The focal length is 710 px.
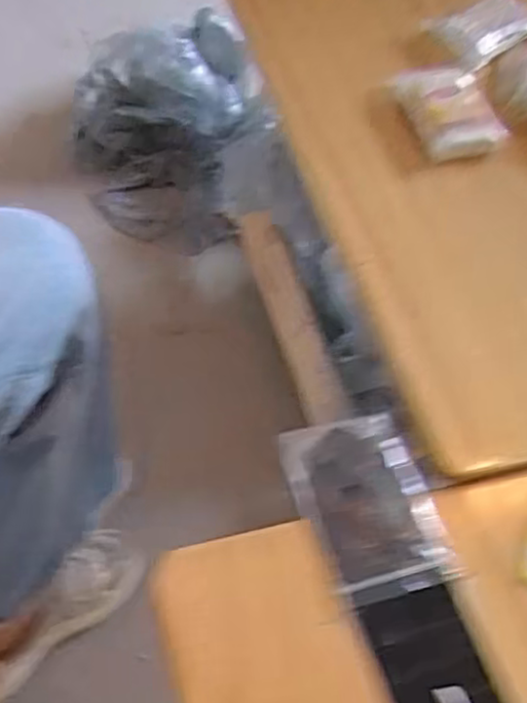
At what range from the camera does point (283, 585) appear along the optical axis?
0.37 metres

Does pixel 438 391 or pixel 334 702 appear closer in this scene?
pixel 334 702

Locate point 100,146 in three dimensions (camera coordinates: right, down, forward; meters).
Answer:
(-0.280, -0.352, 1.213)

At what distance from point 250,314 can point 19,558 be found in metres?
0.51

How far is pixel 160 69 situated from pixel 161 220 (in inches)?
9.47

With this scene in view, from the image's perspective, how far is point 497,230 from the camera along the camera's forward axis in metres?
0.56

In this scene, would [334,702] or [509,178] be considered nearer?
[334,702]

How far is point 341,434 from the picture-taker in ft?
1.38

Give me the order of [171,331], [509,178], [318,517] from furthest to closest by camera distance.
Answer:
[171,331]
[509,178]
[318,517]

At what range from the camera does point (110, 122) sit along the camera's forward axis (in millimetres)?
1183

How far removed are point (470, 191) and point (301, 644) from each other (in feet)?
1.20

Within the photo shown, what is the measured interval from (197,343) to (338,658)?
28.67 inches

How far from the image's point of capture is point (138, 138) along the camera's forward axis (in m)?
1.20

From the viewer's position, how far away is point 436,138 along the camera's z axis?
54.3 cm

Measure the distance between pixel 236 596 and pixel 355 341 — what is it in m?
0.61

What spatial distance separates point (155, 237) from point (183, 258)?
0.206 ft

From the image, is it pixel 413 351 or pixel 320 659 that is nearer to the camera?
pixel 320 659

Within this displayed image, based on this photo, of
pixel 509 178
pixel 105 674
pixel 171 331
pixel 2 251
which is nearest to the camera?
pixel 2 251

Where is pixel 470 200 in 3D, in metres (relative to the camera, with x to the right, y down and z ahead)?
(0.158, -0.116, 0.560)

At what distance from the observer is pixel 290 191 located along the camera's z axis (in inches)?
35.30

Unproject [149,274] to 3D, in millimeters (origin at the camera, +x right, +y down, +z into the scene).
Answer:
(-180, -121, 1112)

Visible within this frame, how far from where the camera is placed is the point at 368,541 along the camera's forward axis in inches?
15.16

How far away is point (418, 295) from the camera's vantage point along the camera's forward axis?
570 mm
